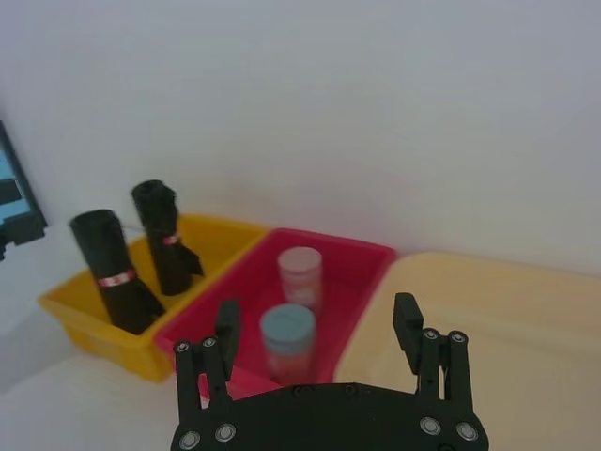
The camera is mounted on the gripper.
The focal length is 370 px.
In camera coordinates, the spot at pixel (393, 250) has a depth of 46 centimeters.
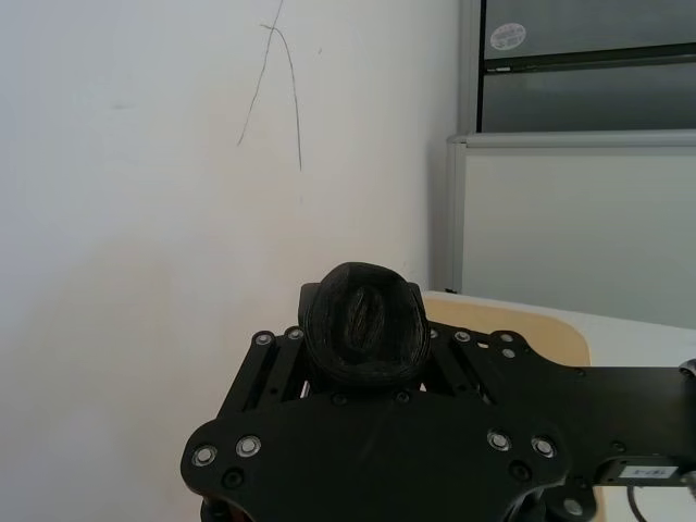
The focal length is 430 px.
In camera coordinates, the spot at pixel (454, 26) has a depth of 103 centimeters.
